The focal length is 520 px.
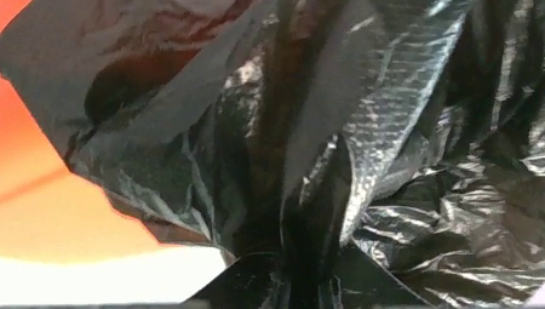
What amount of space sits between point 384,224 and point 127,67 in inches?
3.29

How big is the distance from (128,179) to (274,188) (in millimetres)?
41

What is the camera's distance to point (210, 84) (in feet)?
0.372

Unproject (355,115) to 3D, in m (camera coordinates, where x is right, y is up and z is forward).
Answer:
(0.016, 0.007, 0.098)

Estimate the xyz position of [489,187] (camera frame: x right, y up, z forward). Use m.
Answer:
(0.066, -0.010, 0.152)

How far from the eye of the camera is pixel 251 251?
10.8cm

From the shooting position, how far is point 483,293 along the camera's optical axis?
0.157 m

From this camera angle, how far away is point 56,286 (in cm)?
53.5

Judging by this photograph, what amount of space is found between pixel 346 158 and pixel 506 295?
9.5cm

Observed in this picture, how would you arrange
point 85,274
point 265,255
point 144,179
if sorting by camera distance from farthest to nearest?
1. point 85,274
2. point 144,179
3. point 265,255

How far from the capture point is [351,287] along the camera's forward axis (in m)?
0.084

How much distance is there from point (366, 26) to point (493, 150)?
0.237 feet

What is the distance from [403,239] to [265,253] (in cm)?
6.1

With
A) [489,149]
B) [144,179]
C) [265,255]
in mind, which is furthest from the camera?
[489,149]

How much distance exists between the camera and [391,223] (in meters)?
0.147

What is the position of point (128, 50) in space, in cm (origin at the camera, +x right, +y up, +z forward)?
(-3.9, 2.9, 14.6)

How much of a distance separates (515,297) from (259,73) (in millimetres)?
112

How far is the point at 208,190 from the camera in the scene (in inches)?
4.44

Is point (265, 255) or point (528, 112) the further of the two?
point (528, 112)

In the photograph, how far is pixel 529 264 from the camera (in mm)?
156

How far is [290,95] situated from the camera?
0.358 feet

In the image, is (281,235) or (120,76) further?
(120,76)
